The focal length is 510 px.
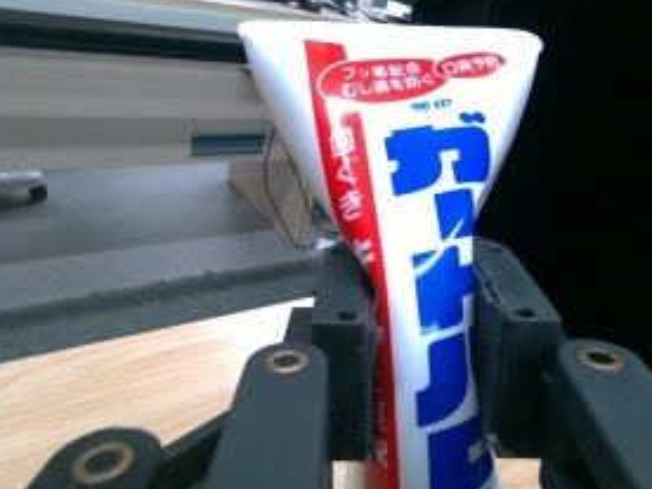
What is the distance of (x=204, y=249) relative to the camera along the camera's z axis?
1.585 m

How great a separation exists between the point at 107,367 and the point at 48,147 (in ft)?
3.220

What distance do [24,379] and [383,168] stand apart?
36.5 centimetres

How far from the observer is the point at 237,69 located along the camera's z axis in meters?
1.309

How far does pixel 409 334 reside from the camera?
3.38 inches

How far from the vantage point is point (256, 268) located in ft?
5.078

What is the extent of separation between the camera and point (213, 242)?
5.341ft

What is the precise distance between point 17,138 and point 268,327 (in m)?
0.980

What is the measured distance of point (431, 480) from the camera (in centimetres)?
8.4

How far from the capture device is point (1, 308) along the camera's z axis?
4.055 feet

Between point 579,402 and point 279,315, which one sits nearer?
point 579,402

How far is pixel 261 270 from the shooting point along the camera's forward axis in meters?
1.556

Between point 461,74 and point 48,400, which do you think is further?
point 48,400

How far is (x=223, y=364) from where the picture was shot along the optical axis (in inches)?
15.88

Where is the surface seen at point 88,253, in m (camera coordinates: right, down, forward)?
(-0.661, 0.027, 1.476)

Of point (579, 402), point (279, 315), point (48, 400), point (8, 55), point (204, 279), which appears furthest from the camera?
point (204, 279)

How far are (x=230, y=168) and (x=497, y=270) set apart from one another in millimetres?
1966

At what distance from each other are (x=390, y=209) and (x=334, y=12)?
5.100 feet

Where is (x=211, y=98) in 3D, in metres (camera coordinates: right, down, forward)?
(-0.286, -0.369, 1.318)

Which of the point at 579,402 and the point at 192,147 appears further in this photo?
the point at 192,147

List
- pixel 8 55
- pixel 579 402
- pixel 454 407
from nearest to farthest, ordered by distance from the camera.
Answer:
pixel 579 402, pixel 454 407, pixel 8 55

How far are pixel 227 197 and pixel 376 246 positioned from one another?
6.125ft

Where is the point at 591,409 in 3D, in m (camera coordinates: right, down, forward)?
(0.032, 0.020, 0.060)
